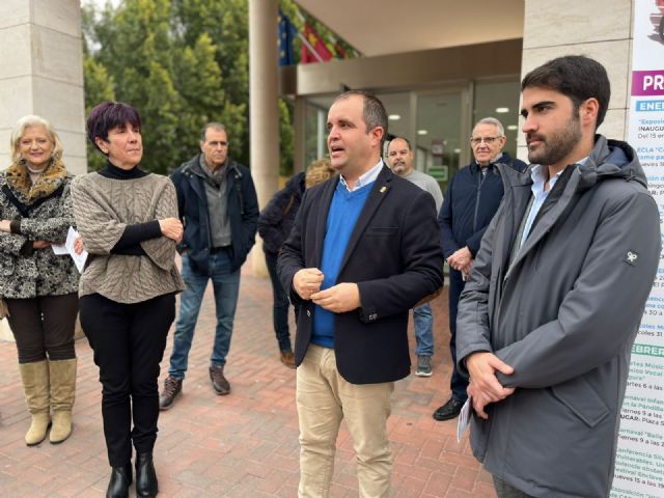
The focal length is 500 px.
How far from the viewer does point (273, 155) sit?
10.4 meters

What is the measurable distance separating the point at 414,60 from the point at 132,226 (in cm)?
893

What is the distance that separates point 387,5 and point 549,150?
10190mm

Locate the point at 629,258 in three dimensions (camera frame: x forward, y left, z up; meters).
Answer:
(1.43, -0.85, -0.03)

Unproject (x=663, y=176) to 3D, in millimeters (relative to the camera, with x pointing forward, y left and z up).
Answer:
(2375, -1574, 342)

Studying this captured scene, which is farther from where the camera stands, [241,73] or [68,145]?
[241,73]

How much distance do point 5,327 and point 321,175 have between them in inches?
165

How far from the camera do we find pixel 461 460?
10.9 ft

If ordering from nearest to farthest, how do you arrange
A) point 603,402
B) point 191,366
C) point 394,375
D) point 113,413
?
point 603,402
point 394,375
point 113,413
point 191,366

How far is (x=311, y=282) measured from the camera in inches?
81.9

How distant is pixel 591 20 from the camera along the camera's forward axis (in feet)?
11.4

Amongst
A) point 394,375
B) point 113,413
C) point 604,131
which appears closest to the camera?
point 394,375

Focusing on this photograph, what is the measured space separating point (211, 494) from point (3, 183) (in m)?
2.49

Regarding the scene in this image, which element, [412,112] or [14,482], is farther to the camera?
[412,112]

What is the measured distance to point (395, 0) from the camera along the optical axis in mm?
10258

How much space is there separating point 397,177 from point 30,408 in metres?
3.18

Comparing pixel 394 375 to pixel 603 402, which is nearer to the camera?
pixel 603 402

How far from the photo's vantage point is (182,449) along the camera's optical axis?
344 centimetres

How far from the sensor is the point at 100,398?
4.21 m

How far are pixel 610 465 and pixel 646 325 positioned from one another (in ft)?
3.64

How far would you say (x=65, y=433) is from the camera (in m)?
3.55

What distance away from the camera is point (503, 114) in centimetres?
1007

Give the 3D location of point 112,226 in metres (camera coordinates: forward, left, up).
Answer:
(2.72, 1.19, 0.12)
